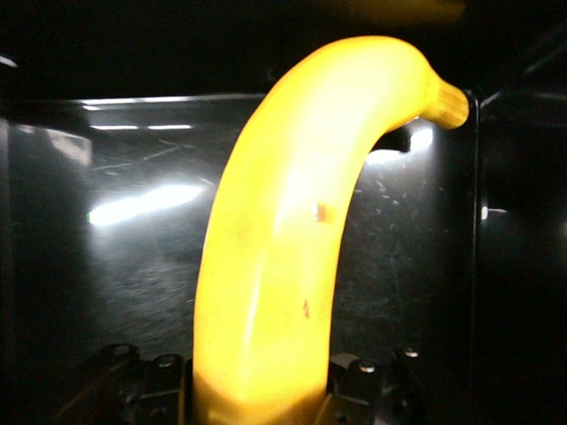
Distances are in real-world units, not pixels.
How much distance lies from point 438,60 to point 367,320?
15.2 centimetres

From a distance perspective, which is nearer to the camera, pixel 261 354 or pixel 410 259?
pixel 261 354

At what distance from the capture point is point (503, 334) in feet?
0.619

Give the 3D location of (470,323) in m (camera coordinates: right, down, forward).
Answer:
(0.112, 0.065, 0.207)

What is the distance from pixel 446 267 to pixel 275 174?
149 mm

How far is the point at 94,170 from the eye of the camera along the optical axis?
0.720 feet

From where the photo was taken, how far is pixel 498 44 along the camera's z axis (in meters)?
0.163

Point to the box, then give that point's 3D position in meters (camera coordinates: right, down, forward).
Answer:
[518,266], at (0.123, 0.027, 0.181)

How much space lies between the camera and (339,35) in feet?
0.504

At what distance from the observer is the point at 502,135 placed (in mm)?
190

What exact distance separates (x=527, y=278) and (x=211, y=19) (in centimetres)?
19.5

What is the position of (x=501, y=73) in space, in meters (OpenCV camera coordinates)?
(0.116, -0.077, 0.184)

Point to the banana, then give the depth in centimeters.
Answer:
(292, 258), 10.3 centimeters

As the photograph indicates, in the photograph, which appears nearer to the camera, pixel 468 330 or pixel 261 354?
pixel 261 354

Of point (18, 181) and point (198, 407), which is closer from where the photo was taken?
point (198, 407)

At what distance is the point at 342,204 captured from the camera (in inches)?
4.36

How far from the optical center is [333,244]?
109 mm

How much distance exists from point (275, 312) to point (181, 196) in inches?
5.38

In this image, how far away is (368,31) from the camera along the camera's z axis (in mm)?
151
